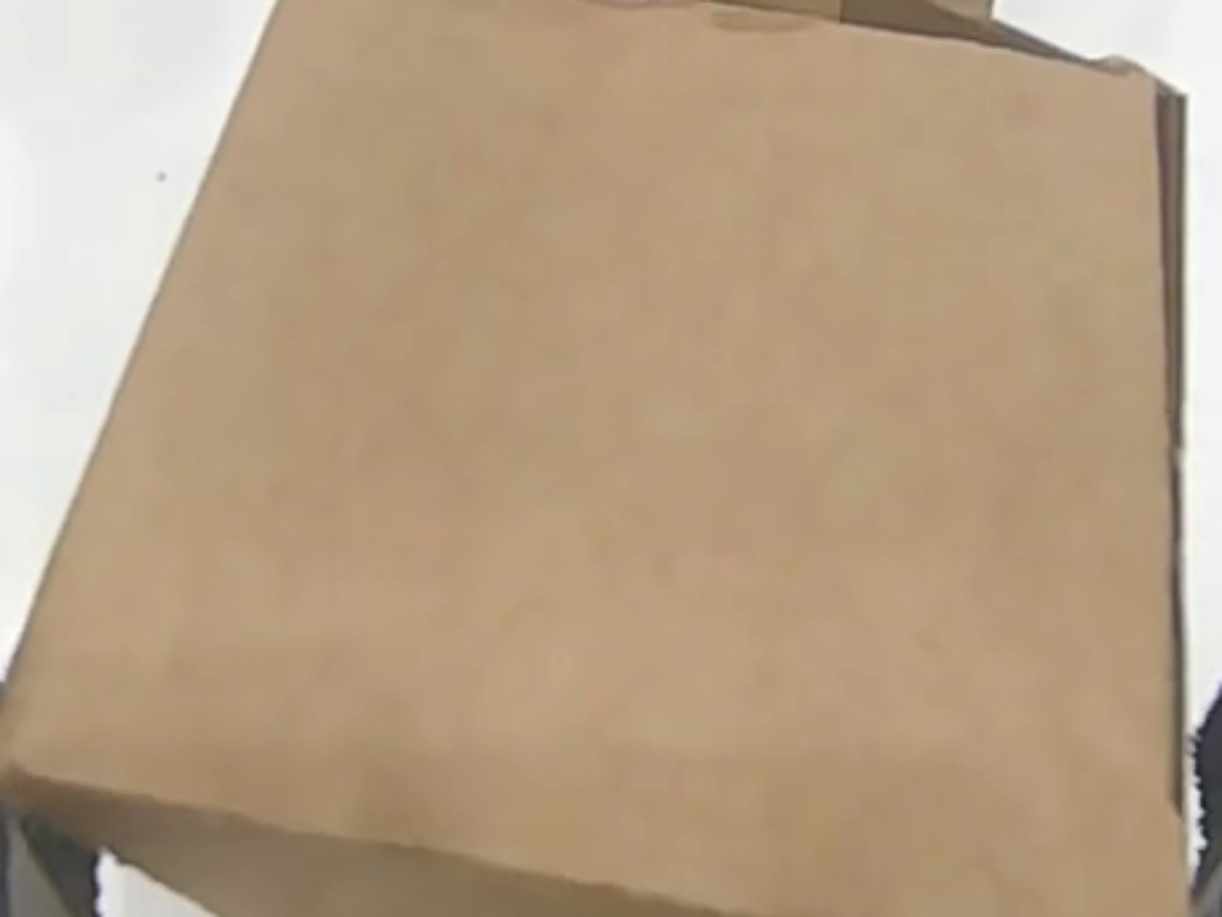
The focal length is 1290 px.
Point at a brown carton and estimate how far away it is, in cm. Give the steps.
Location: (621, 538)
Endpoints: (137, 345), (1173, 536)
Size in the image = √((1173 − 137)² + (536 − 345)²) = 1053 px
Physical size ≈ 7.8 cm
Depth = focal length × physical size / size in the image = 1290 × 7.8 / 1053 = 9.6 cm
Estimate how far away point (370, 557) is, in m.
0.088
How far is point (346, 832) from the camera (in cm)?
8.0
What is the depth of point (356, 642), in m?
0.085
